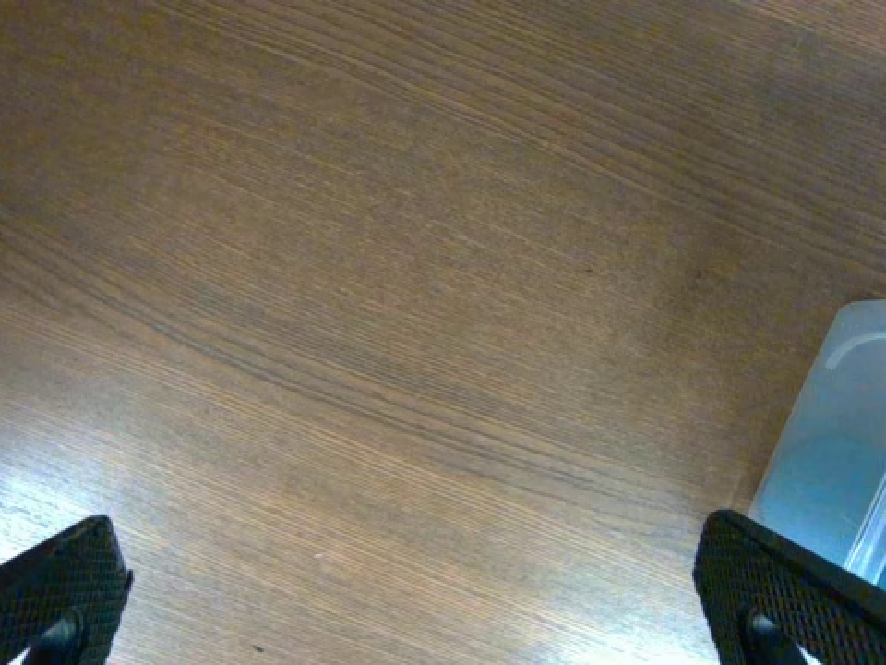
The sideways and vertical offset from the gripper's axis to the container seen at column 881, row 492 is 165 millimetres to the right and 70 millimetres down.
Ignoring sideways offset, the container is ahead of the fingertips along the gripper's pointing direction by 93 millimetres.
